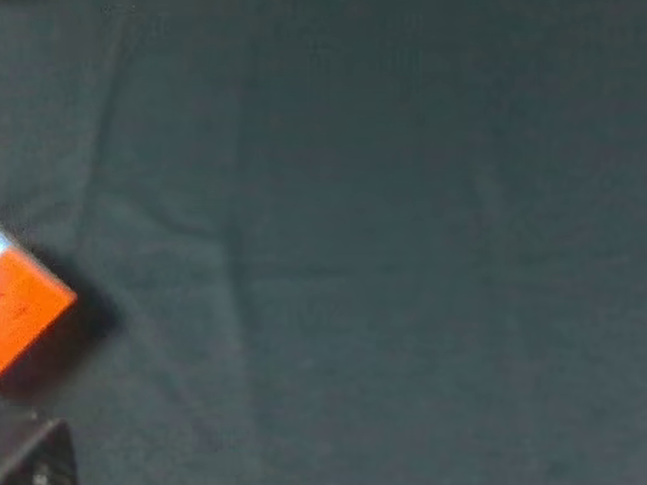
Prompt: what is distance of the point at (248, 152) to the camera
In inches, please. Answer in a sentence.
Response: Along the camera's viewing axis, the point at (248, 152) is 17.2 inches out.

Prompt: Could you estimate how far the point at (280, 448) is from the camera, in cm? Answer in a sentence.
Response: Measured from the camera, the point at (280, 448) is 35.6 centimeters away.

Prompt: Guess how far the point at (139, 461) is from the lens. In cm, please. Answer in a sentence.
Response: The point at (139, 461) has a depth from the camera of 37.0 centimeters.

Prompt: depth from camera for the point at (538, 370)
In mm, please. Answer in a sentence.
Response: The z-distance from the camera to the point at (538, 370) is 344 millimeters.

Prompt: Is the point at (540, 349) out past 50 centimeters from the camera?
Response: no

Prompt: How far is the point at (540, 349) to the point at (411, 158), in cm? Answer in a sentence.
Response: The point at (540, 349) and the point at (411, 158) are 11.4 centimeters apart.

